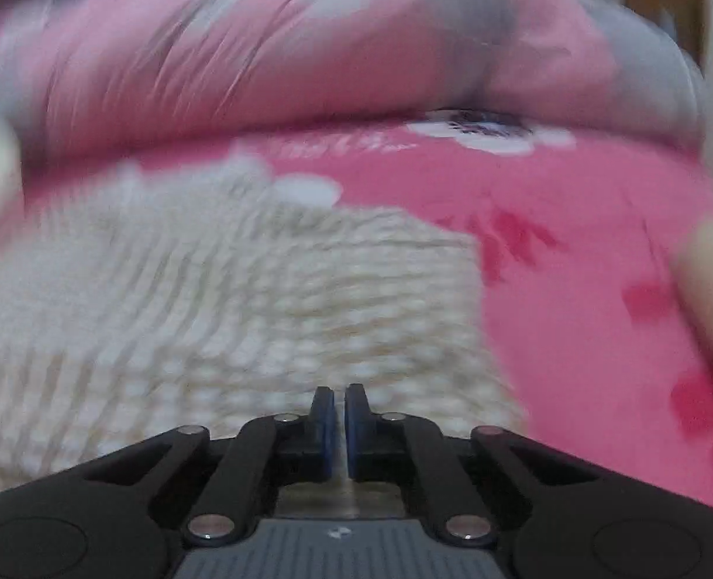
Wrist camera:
Point 460,120 sits 56.5 cm from the camera.
In this image, the depth of point 151,200 is roughly 33.4 cm.
The estimated depth of point 661,84 from the camera is 49.0 cm.
The distance between the camera and point 682,196 comes out to 39.3 cm.
In this photo, of point 217,454 and point 492,392, the one closer to the camera is point 217,454.
The range from the camera to point 291,376 is 15.2 cm.
Straight-line distance, point 151,200 to point 492,392: 31.0 cm.
